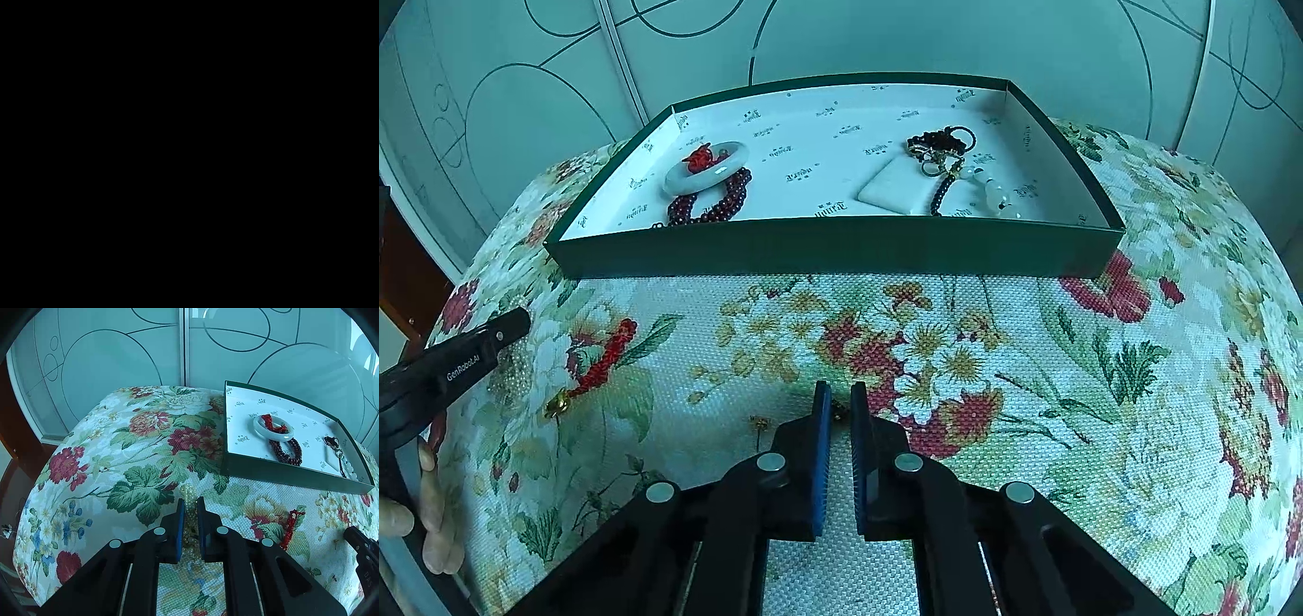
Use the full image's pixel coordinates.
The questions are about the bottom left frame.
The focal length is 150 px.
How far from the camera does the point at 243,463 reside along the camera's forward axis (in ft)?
0.430

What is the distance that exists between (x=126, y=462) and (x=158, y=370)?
294 mm

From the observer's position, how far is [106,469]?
0.526ft

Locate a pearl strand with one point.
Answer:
[188,497]

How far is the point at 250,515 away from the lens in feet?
0.417

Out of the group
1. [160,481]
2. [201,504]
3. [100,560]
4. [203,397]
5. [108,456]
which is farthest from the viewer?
[203,397]

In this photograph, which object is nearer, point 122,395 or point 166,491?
point 166,491

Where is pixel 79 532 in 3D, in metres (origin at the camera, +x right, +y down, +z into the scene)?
(-0.121, 0.071, 0.110)

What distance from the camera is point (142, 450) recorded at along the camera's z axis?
0.178m

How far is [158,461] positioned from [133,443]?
5.3cm

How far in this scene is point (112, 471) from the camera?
0.158 metres

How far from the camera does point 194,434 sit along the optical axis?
196 millimetres

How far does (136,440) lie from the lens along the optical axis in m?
0.190

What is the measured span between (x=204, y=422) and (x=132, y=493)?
0.475 ft

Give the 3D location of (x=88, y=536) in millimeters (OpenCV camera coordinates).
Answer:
(-106, 72, 109)

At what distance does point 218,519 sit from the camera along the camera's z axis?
89mm

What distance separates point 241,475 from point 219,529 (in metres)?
0.085

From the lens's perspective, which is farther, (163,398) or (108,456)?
(163,398)
